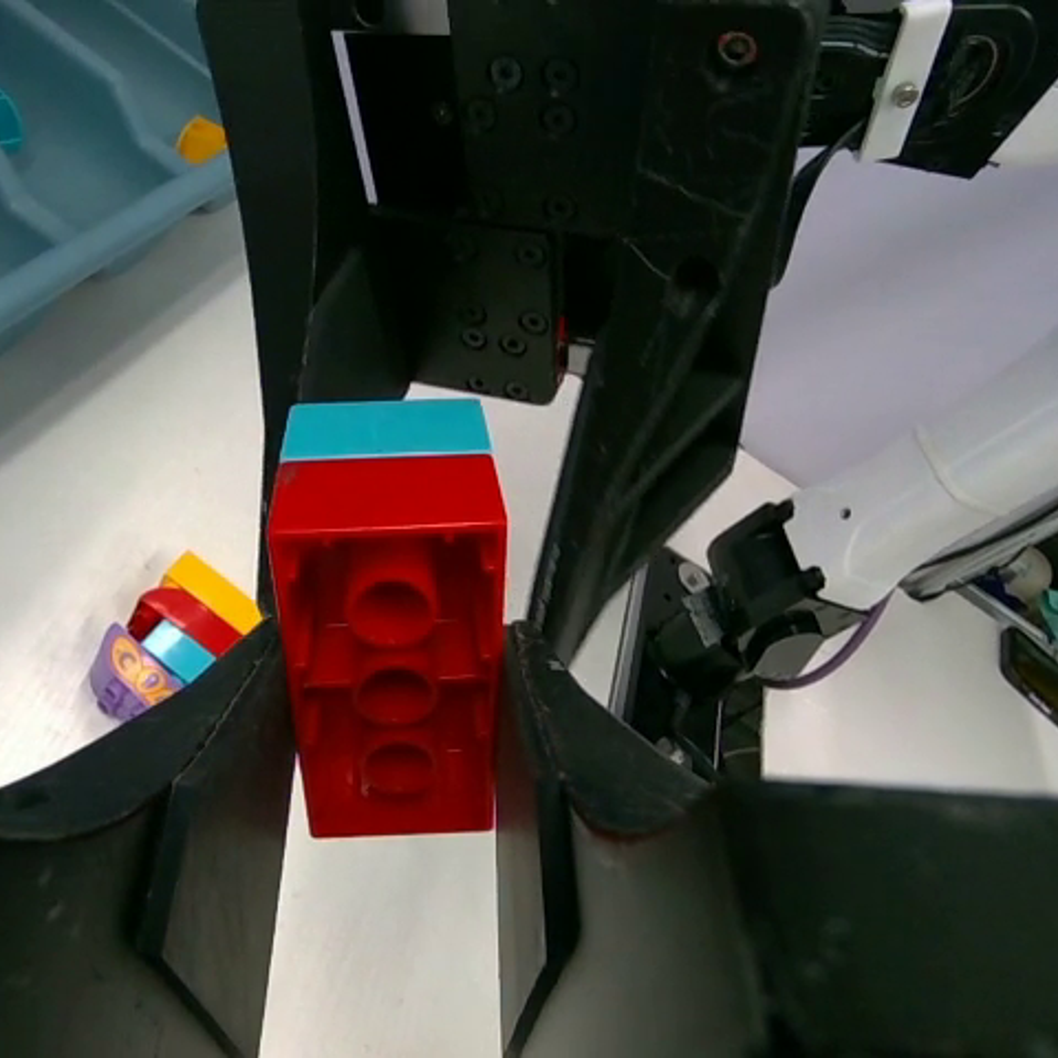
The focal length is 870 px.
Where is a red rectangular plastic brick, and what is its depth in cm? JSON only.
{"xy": [386, 545], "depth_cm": 11.5}
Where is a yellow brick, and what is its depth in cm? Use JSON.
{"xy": [190, 574], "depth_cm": 42.9}
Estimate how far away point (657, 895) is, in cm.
4.7
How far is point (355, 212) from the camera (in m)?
0.170
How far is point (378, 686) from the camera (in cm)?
12.8
